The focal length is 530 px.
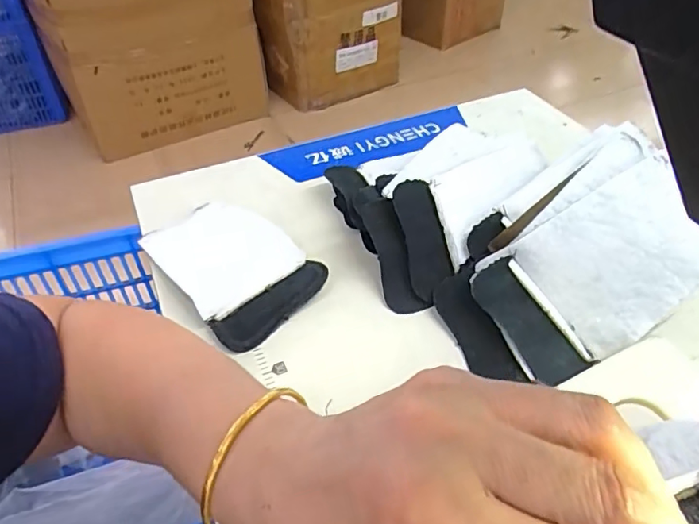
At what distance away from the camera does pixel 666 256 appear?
1.302ft

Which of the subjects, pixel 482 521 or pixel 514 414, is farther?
pixel 514 414

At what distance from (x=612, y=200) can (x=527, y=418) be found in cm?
31.9

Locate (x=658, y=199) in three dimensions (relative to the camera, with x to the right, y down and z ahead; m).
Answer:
(0.235, -0.047, 0.404)

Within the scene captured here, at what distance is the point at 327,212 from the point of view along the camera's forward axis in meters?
0.55

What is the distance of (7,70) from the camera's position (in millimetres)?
1989

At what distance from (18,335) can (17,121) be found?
7.392ft

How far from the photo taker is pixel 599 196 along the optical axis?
41.0 cm

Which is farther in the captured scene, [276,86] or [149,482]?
[276,86]

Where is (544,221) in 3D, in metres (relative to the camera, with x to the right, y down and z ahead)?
(0.155, -0.032, 0.421)

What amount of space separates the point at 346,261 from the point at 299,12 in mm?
1875

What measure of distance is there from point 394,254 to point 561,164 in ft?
0.54

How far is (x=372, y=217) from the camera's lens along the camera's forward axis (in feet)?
1.54

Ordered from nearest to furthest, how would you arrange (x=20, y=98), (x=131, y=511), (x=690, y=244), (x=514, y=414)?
1. (x=514, y=414)
2. (x=690, y=244)
3. (x=131, y=511)
4. (x=20, y=98)

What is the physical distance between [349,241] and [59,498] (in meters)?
0.54

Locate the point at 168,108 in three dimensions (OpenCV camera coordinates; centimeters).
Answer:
(-66.8, -56.8, 196.2)

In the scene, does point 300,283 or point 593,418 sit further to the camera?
point 300,283

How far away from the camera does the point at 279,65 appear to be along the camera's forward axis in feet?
7.10

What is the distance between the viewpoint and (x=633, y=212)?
404 mm

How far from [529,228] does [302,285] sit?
0.638 feet

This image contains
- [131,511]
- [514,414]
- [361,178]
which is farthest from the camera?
[131,511]

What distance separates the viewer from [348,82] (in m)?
2.37

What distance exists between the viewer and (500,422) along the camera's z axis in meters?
0.14
